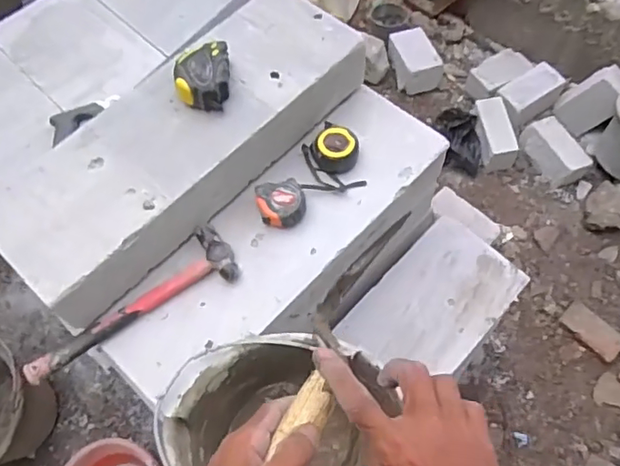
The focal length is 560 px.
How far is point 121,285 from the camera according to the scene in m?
0.747

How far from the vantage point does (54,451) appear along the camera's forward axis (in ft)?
4.131

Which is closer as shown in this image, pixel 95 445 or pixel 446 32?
pixel 95 445

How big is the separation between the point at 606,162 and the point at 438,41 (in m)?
0.605

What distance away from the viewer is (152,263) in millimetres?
767

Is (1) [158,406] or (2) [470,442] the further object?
(1) [158,406]

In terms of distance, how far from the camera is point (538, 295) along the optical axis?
1.373m

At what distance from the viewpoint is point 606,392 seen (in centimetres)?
128.6

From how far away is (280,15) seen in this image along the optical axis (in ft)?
2.745

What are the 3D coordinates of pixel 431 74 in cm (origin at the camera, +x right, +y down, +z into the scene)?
(33.5, -43.8, 154.5)

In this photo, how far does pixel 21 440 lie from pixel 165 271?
2.546ft

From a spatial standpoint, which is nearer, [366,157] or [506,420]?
[366,157]

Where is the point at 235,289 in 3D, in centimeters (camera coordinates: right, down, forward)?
(-10.2, 7.8, 76.7)

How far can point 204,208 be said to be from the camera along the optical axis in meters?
0.779

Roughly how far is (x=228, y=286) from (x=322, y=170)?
0.216 meters

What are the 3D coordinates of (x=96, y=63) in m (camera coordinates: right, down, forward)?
(-0.352, -0.280, 0.925)

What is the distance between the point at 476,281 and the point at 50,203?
67.0cm

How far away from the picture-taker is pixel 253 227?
0.799 m

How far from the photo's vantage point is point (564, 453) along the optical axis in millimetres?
1268

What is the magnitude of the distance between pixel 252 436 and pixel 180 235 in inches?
16.83

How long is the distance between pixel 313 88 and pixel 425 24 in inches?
43.33

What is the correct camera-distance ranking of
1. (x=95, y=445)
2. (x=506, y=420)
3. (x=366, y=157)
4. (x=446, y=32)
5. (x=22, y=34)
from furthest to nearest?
(x=446, y=32) > (x=506, y=420) > (x=95, y=445) > (x=22, y=34) > (x=366, y=157)

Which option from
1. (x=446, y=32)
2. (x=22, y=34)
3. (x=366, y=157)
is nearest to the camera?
(x=366, y=157)
